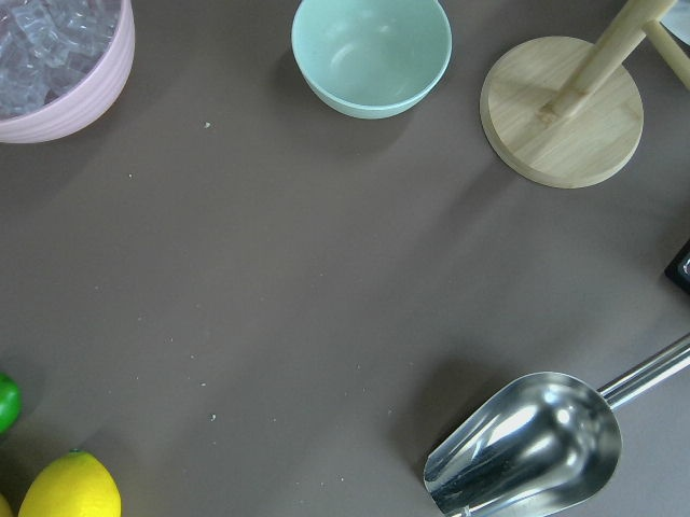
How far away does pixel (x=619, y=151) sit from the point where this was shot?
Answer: approx. 0.449m
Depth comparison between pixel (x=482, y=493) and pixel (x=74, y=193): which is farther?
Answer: pixel (x=74, y=193)
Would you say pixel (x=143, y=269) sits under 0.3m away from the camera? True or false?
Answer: false
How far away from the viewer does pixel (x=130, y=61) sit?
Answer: approx. 0.412m
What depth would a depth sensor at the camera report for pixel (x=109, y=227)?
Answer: approx. 0.433m
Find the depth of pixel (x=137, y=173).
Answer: approx. 0.444m
